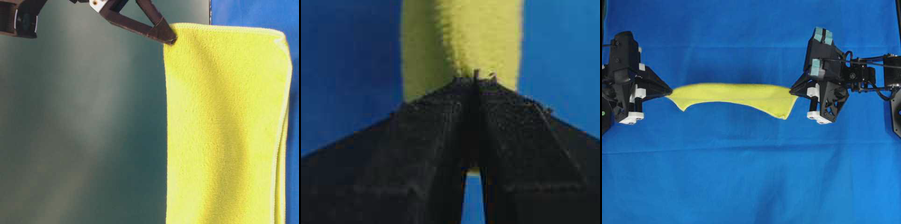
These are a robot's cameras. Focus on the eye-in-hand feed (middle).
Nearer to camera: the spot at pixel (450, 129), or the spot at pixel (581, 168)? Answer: The spot at pixel (581, 168)
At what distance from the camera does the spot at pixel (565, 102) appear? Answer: Approximately 32.4cm
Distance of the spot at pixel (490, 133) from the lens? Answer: Approximately 12.2cm
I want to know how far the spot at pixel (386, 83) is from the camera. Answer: Approximately 31.5cm
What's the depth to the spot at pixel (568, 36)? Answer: Approximately 32.8cm
